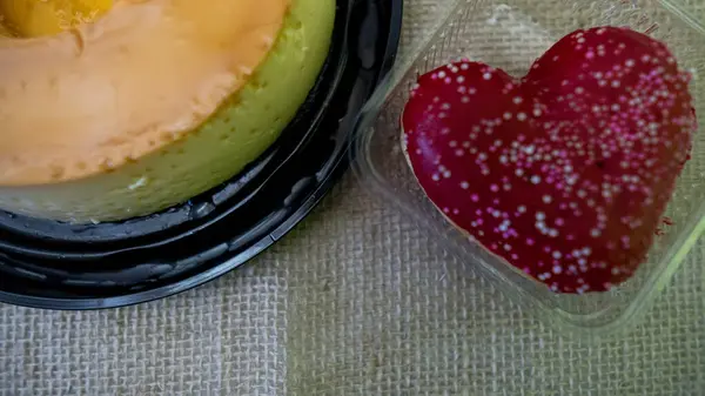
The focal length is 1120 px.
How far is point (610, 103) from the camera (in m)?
0.316
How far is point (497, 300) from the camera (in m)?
0.366
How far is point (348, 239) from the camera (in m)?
0.368
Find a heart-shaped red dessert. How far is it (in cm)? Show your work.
Position in the image: (557, 154)
Edge pixels: (411, 166), (691, 138)
Apparent size = sqrt((691 - 411)^2 + (166 - 138)^2) = 281 px
Real size ≈ 8.0 cm
Depth = focal length * real size / apparent size = 1120 * 8.0 / 281 = 31.9 cm
